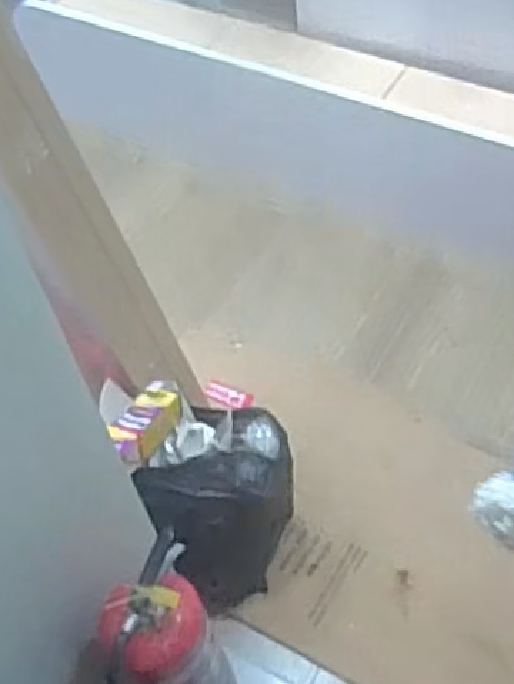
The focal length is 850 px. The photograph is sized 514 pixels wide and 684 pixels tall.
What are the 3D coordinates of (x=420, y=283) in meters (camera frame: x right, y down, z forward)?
(0.404, -0.144, 2.055)

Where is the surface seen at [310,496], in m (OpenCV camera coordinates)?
(0.110, 0.311, 1.705)

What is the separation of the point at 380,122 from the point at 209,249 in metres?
0.604

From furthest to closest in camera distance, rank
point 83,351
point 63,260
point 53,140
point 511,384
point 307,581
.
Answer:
point 511,384, point 307,581, point 83,351, point 63,260, point 53,140

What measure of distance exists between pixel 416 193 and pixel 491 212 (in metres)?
0.211

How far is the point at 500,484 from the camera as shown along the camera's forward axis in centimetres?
34.2

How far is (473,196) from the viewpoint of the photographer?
2083 millimetres

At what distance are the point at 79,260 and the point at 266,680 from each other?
770 millimetres

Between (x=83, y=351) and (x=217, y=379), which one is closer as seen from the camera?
(x=83, y=351)

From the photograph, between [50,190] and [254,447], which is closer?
[50,190]

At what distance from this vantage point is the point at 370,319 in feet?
6.566

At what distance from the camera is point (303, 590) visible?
156.5 centimetres

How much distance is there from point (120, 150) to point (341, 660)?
153.6cm

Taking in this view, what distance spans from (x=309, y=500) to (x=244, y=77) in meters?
1.171

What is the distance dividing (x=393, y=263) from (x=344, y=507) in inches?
27.74

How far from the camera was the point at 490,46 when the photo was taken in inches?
73.48

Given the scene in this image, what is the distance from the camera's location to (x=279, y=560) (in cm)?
160.9

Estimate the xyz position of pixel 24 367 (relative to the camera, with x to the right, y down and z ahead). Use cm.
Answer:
(-26.5, 3.0, 101.2)

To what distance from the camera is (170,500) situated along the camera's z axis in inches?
53.35

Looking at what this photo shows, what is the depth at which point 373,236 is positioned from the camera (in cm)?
219.9

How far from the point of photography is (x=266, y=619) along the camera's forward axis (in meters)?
1.531

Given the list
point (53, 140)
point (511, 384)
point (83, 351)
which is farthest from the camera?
point (511, 384)

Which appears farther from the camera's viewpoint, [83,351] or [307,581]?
[307,581]
